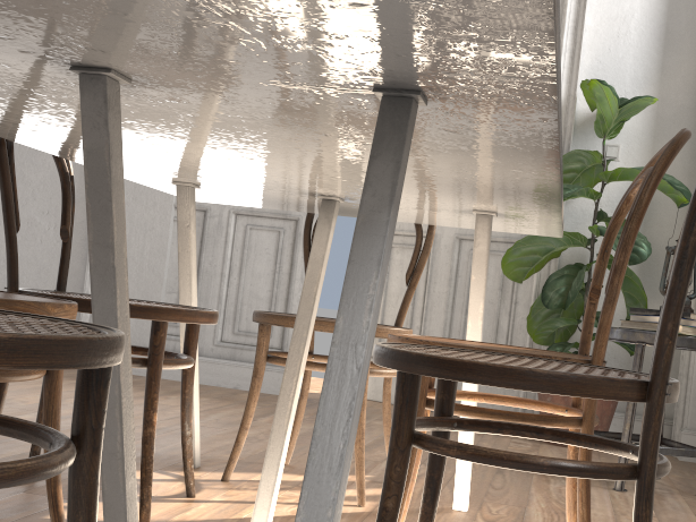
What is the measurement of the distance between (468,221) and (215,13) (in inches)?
70.0

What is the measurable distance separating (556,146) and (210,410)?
2.91 m

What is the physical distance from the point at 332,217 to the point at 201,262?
9.34 ft

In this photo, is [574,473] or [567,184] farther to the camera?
[567,184]

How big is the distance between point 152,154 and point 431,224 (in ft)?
3.53

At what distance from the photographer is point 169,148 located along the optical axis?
1881 millimetres

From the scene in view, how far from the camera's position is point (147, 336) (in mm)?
5169

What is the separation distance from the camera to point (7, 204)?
2.07 m

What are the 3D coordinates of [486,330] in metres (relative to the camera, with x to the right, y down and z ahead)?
(0.68, 0.34, 4.93)

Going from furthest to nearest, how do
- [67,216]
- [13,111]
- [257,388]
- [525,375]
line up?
[257,388] → [67,216] → [13,111] → [525,375]

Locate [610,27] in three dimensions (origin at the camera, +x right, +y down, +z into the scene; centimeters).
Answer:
(124, -110, 477)

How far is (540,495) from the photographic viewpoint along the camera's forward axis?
296 centimetres

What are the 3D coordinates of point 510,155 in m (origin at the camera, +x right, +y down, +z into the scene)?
(0.24, -0.16, 1.50)

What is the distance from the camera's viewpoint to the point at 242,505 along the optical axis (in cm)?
235

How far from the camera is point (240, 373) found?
5022 mm

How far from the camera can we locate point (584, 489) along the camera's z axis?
1.86 meters

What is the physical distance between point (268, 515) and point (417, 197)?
0.76 m

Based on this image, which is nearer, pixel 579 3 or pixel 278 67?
pixel 278 67

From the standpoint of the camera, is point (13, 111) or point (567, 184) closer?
point (13, 111)

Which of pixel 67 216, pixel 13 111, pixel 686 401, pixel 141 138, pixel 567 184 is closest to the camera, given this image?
pixel 13 111

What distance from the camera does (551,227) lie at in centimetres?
252

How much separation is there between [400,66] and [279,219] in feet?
13.4

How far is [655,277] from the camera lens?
4657mm
